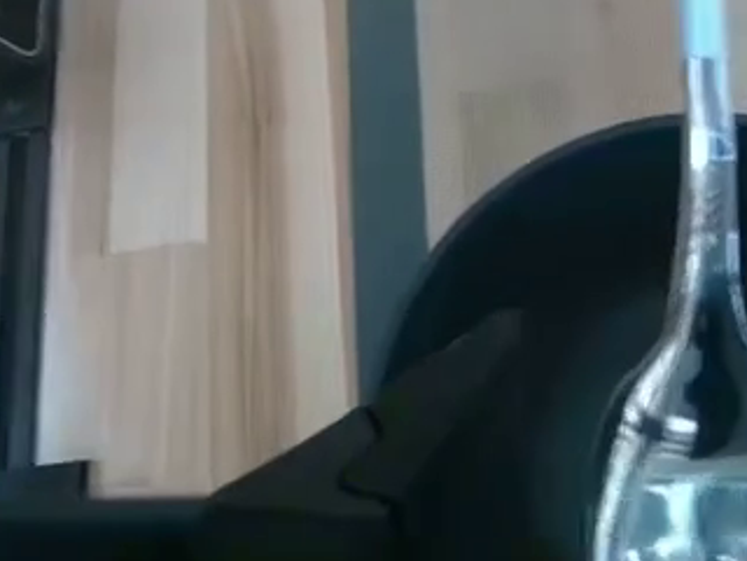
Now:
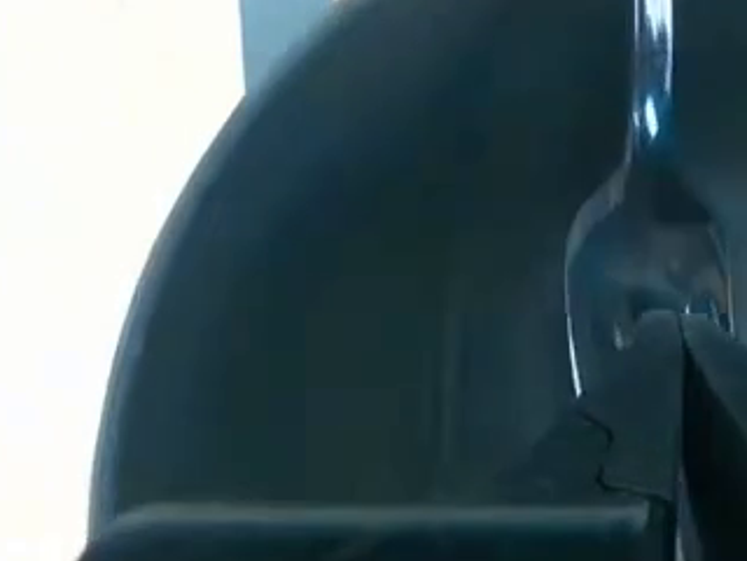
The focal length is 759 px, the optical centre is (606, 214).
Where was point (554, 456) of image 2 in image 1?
on the gripper
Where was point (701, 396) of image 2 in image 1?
on the gripper
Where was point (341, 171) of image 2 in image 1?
[482, 266]
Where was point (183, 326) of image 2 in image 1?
[396, 353]
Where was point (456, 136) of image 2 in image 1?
[544, 249]
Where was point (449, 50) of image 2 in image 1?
[555, 200]
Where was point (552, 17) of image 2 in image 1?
[613, 185]
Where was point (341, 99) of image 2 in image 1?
[494, 225]
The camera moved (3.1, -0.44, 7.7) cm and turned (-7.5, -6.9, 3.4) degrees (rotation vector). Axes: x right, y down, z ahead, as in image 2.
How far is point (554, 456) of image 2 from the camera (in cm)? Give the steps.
Match in image 1: it moves with the camera, so can't triangulate
Estimated depth ≈ 6.4 cm
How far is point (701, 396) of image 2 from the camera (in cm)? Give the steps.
Match in image 1: it moves with the camera, so can't triangulate
Estimated depth ≈ 8.3 cm
